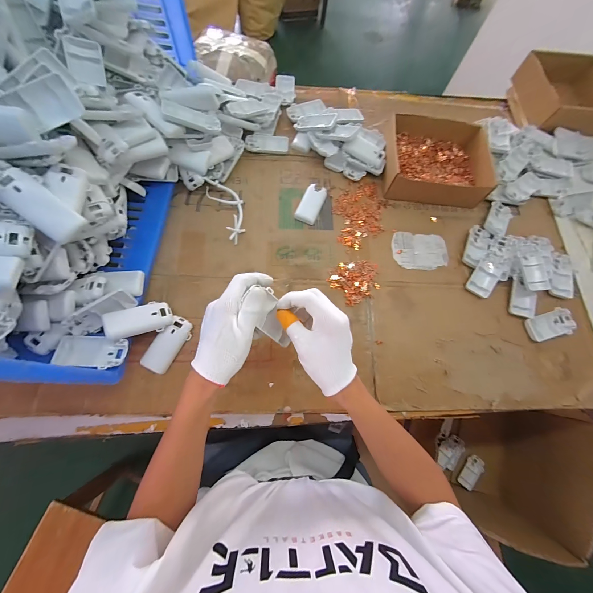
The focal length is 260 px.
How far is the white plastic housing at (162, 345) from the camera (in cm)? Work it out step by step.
Opposite edges: (186, 319), (149, 371)
Actual span ~ 10.7 cm
Apparent span = sqrt((186 - 149)**2 + (371 - 319)**2) = 64 px
Depth = focal length * actual span / apparent span = 260 * 10.7 / 64 = 43.5 cm
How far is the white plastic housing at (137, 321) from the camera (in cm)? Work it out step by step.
Opposite edges: (103, 330), (172, 312)
Actual span ~ 11.6 cm
Apparent span = sqrt((172 - 103)**2 + (330 - 312)**2) = 71 px
Depth = focal length * actual span / apparent span = 260 * 11.6 / 71 = 42.5 cm
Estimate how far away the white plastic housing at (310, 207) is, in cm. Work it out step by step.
Opposite edges: (323, 186), (306, 224)
Actual span ~ 8.6 cm
Apparent span = sqrt((323 - 306)**2 + (224 - 186)**2) = 42 px
Depth = focal length * actual span / apparent span = 260 * 8.6 / 42 = 53.2 cm
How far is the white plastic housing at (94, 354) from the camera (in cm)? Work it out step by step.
Opposite edges: (55, 349), (126, 355)
Actual span ~ 10.9 cm
Apparent span = sqrt((126 - 55)**2 + (355 - 349)**2) = 71 px
Depth = focal length * actual span / apparent span = 260 * 10.9 / 71 = 39.9 cm
